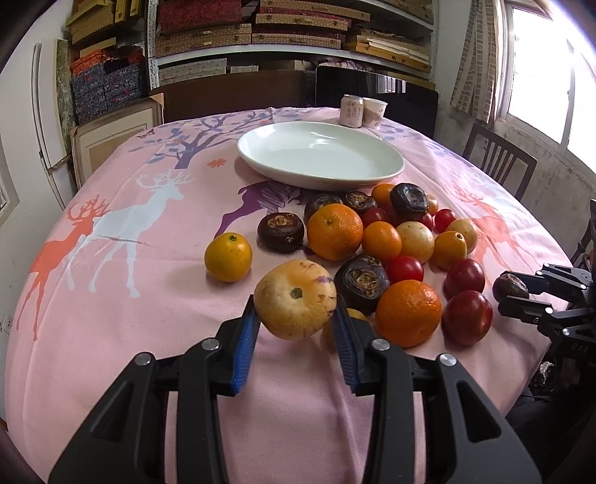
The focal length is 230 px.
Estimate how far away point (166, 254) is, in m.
0.187
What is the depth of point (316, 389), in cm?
11.3
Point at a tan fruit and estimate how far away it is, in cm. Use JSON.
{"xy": [417, 241], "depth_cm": 18.1}
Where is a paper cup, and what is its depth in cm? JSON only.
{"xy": [373, 113], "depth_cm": 53.3}
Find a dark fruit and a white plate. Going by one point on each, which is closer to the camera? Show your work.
Dark fruit: at (280, 231), depth ≈ 19.4 cm
White plate: at (298, 153), depth ≈ 35.7 cm
Depths: 19.4 < 35.7
Closer to the camera: dark fruit
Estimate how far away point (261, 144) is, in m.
0.358
